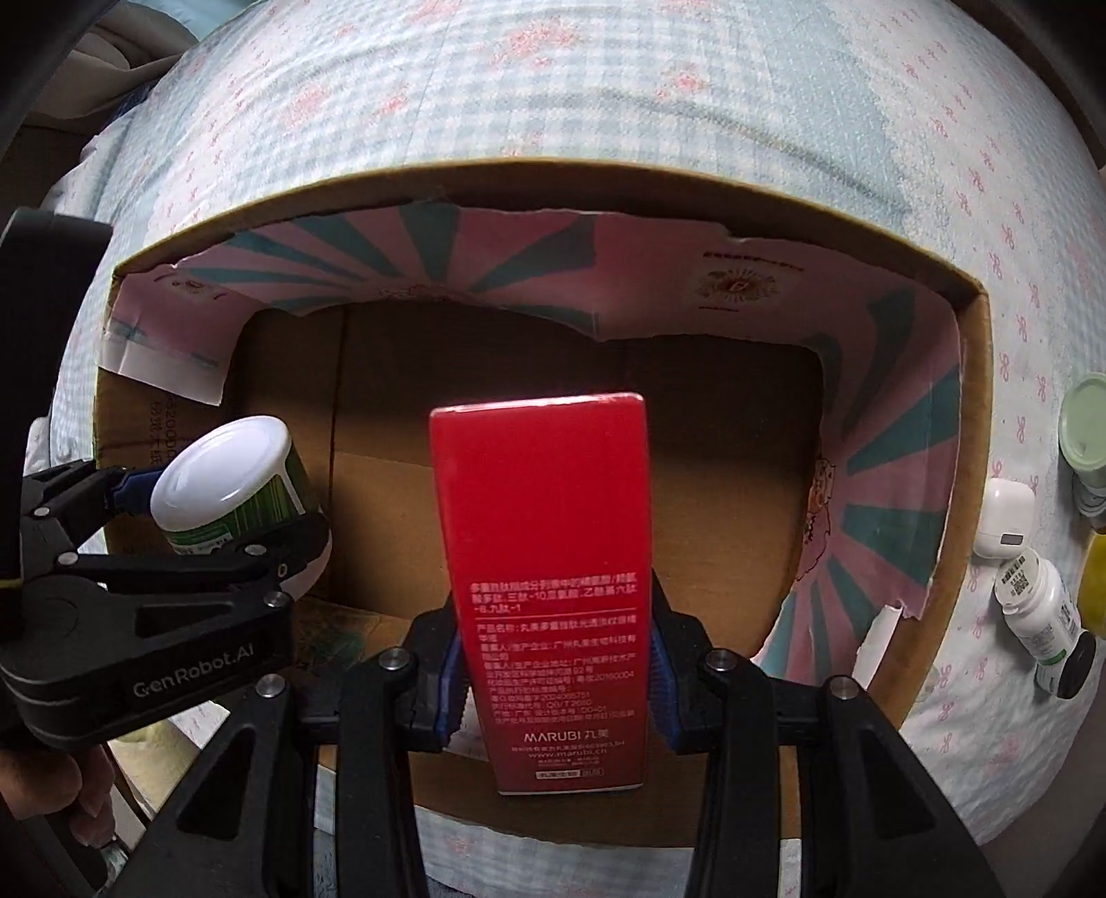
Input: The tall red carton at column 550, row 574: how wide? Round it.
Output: 0.04 metres
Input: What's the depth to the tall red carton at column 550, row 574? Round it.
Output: 0.08 metres
